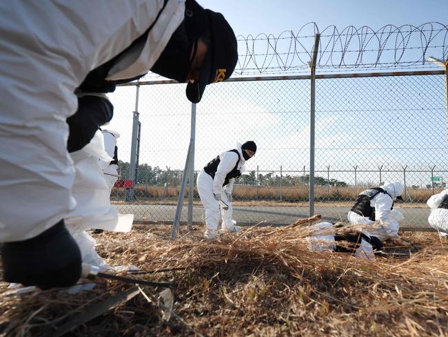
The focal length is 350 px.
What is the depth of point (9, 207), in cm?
78.3
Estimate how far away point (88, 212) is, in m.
1.060
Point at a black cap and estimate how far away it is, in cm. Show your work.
Location: (215, 52)
Edge pixels: (198, 102), (220, 13)
Span in the image = sqrt((220 - 198)**2 + (102 - 13)**2) = 92 px
True span ~ 25.0 cm
Depth = focal length * true span / span in the image = 350 * 25.0 / 92 = 95.1 cm
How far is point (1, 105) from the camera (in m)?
0.778
